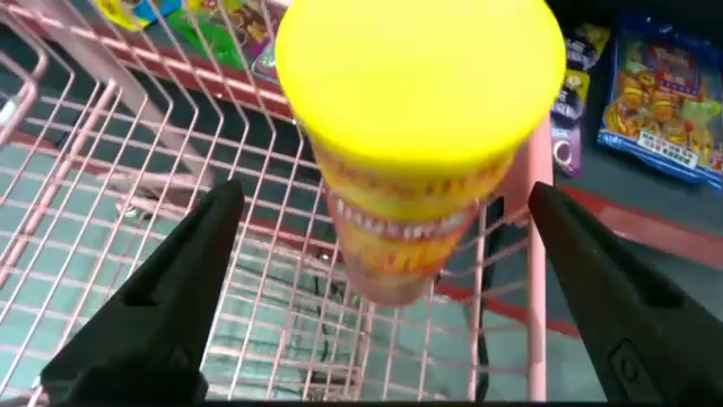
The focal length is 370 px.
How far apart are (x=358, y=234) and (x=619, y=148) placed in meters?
0.449

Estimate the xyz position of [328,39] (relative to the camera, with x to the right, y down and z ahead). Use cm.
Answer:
(-0.8, -4.2, 9.0)

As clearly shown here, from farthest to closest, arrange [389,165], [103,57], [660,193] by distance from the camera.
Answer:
1. [660,193]
2. [103,57]
3. [389,165]

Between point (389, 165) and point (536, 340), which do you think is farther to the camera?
point (536, 340)

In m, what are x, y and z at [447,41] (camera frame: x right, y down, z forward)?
(0.021, -0.040, 0.088)

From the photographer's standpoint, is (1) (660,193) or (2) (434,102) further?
(1) (660,193)

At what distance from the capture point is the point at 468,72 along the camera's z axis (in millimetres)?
85

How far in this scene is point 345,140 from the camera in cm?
8.3

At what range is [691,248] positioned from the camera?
1.516ft

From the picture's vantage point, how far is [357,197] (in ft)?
0.347

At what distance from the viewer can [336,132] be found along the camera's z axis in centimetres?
8.3

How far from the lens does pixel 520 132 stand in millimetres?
81

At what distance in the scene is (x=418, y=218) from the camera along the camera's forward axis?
0.356 feet

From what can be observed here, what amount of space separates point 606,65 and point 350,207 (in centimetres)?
55.1

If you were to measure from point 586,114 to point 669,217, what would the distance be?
0.159 meters

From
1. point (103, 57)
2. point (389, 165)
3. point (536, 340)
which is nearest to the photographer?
point (389, 165)

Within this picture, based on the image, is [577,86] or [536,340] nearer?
[536,340]

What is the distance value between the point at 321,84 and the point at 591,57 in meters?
0.557

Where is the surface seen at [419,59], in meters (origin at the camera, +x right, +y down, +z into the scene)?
(0.014, -0.036, 0.087)

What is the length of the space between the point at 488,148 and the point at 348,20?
47 millimetres

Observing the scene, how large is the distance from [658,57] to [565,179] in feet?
0.766

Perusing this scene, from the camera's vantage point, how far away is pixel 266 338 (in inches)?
33.79

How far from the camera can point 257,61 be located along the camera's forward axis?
0.439 metres
